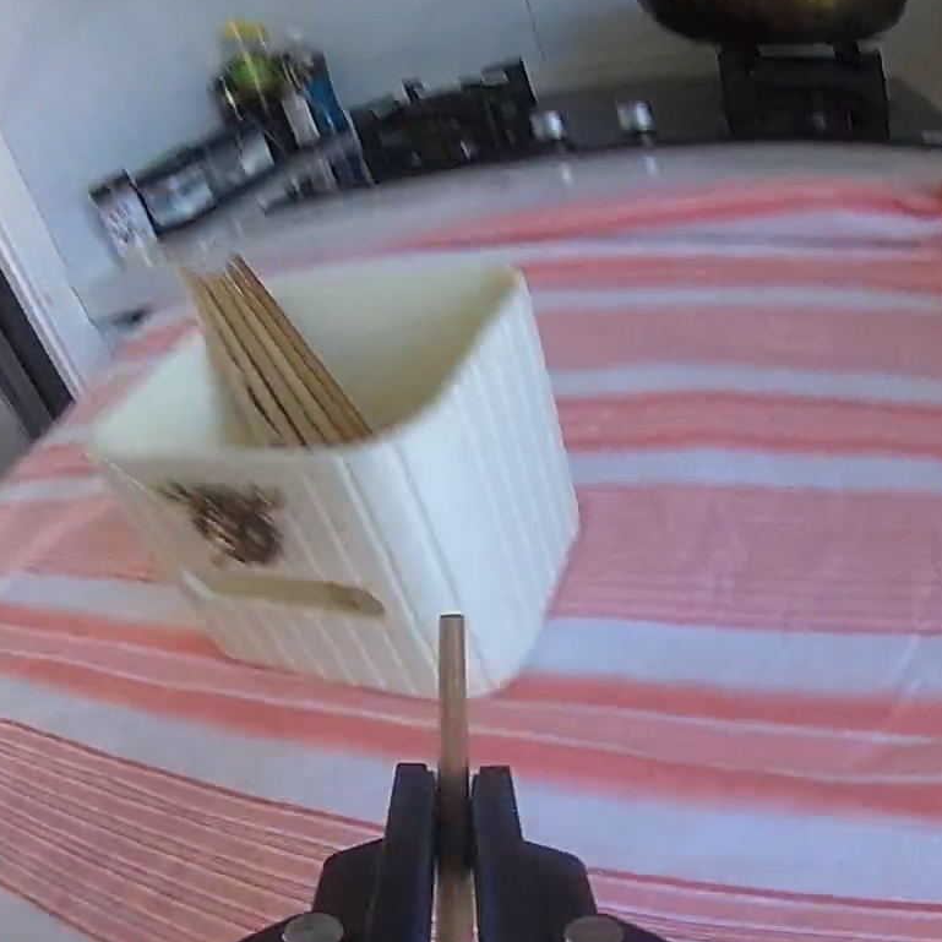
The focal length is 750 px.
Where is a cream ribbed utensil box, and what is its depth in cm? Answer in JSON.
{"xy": [327, 559], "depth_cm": 25.1}
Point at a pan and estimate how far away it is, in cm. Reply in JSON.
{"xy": [769, 0], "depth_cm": 49.8}
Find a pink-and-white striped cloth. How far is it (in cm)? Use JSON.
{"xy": [899, 675], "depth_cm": 24.0}
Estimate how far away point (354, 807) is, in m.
0.273
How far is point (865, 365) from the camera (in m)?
0.371
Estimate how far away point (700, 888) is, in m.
0.215
